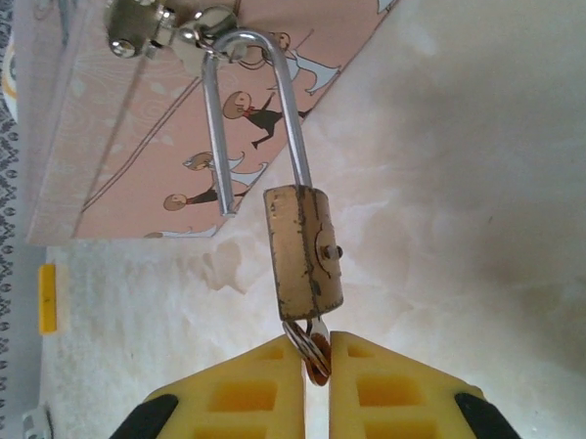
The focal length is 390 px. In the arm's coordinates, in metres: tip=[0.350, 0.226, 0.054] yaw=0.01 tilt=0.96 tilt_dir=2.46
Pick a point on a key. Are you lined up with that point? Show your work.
Key: at (312, 341)
Where the gripper would land if lowered straight down: (414, 328)
Error right in the image ≈ 0.011 m (measured parallel to the ground, though from here the point appears left of the landing spot)
Error up in the image ≈ 0.006 m (measured parallel to the ground, though from here the point appears below the landing spot)
Image right, in the arm's axes = (cos(yaw), sin(yaw)) = (cos(0.01), sin(0.01)) = (1.000, 0.010)
Image up, in the arm's axes = (-sin(yaw), cos(yaw)) = (-0.010, 1.000)
Move = error right * image right + error up * image up = 0.011 * (1.000, 0.010) + 0.006 * (-0.010, 1.000) = (0.011, 0.006) m
Target = tip + move = (0.350, 0.226) + (0.011, 0.006) = (0.361, 0.232) m
Distance to move = sqrt(0.011^2 + 0.006^2) = 0.013 m
Lined up (within 0.02 m)? 0.013 < 0.02, so yes
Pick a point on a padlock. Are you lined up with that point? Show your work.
Padlock: at (304, 253)
Where the gripper would land if lowered straight down: (414, 328)
Error right in the image ≈ 0.013 m (measured parallel to the ground, though from here the point appears left of the landing spot)
Error up in the image ≈ 0.024 m
Image right, in the arm's axes = (cos(yaw), sin(yaw)) = (cos(0.01), sin(0.01)) = (1.000, 0.010)
Image up, in the arm's axes = (-sin(yaw), cos(yaw)) = (-0.010, 1.000)
Move = error right * image right + error up * image up = 0.013 * (1.000, 0.010) + 0.024 * (-0.010, 1.000) = (0.013, 0.024) m
Target = tip + move = (0.350, 0.226) + (0.013, 0.024) = (0.363, 0.250) m
Distance to move = sqrt(0.013^2 + 0.024^2) = 0.027 m
Lined up (within 0.02 m)? 0.027 >= 0.02, so no
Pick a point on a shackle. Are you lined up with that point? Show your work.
Shackle: at (249, 76)
Where the gripper would land if lowered straight down: (414, 328)
Error right in the image ≈ -0.034 m
Error up in the image ≈ 0.083 m
Image right, in the arm's axes = (cos(yaw), sin(yaw)) = (cos(0.01), sin(0.01)) = (1.000, 0.010)
Image up, in the arm's axes = (-sin(yaw), cos(yaw)) = (-0.010, 1.000)
Move = error right * image right + error up * image up = -0.034 * (1.000, 0.010) + 0.083 * (-0.010, 1.000) = (-0.035, 0.083) m
Target = tip + move = (0.350, 0.226) + (-0.035, 0.083) = (0.315, 0.309) m
Distance to move = sqrt((-0.035)^2 + 0.083^2) = 0.090 m
Lined up (within 0.02 m)? 0.090 >= 0.02, so no
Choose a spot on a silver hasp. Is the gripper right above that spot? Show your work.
Silver hasp: at (209, 22)
Where the gripper would land if lowered straight down: (414, 328)
Error right in the image ≈ -0.019 m
Error up in the image ≈ 0.086 m
Image right, in the arm's axes = (cos(yaw), sin(yaw)) = (cos(0.01), sin(0.01)) = (1.000, 0.010)
Image up, in the arm's axes = (-sin(yaw), cos(yaw)) = (-0.010, 1.000)
Move = error right * image right + error up * image up = -0.019 * (1.000, 0.010) + 0.086 * (-0.010, 1.000) = (-0.020, 0.086) m
Target = tip + move = (0.350, 0.226) + (-0.020, 0.086) = (0.330, 0.312) m
Distance to move = sqrt((-0.020)^2 + 0.086^2) = 0.088 m
Lined up (within 0.02 m)? 0.088 >= 0.02, so no
